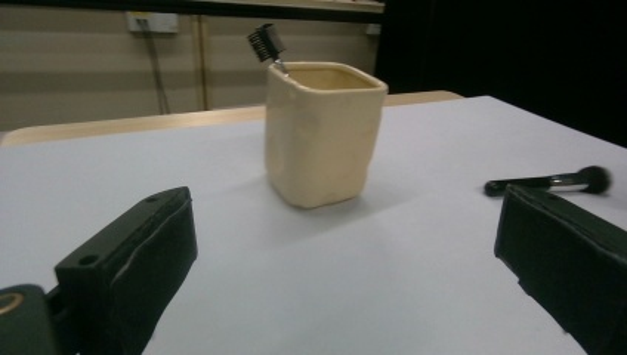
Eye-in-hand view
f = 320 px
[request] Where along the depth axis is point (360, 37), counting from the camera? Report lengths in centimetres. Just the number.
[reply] 173.3
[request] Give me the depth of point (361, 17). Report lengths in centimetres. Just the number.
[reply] 124.7
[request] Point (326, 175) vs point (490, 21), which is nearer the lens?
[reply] point (326, 175)
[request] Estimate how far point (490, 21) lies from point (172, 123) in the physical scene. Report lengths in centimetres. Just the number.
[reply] 120.3
